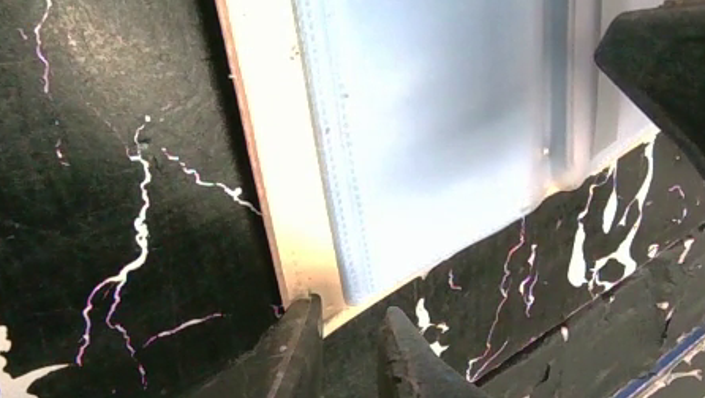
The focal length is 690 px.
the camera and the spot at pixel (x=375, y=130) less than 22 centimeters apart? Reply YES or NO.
YES
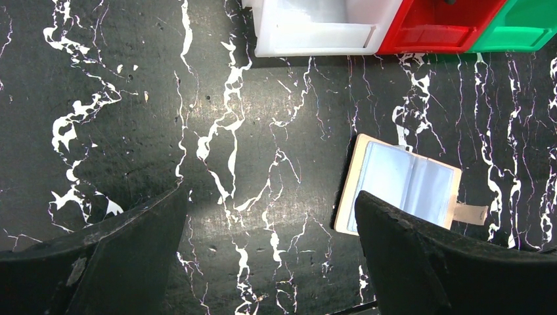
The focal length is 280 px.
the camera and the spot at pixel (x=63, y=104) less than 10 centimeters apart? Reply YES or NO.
NO
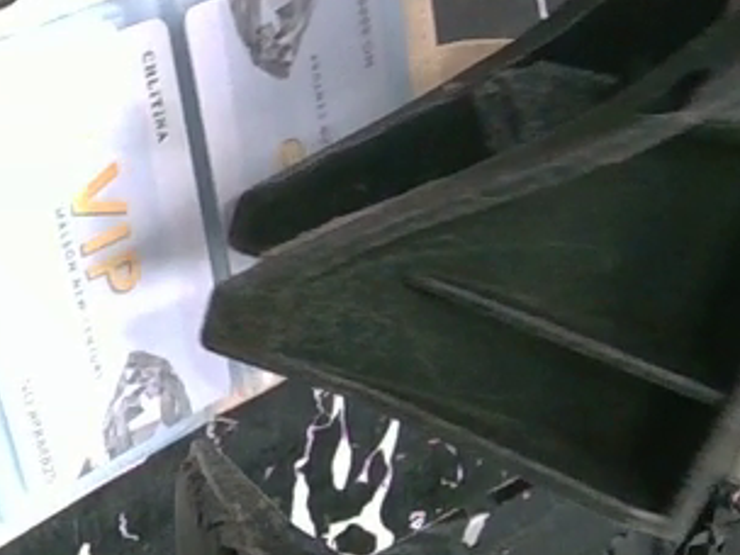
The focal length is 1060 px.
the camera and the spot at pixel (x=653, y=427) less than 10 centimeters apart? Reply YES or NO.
NO
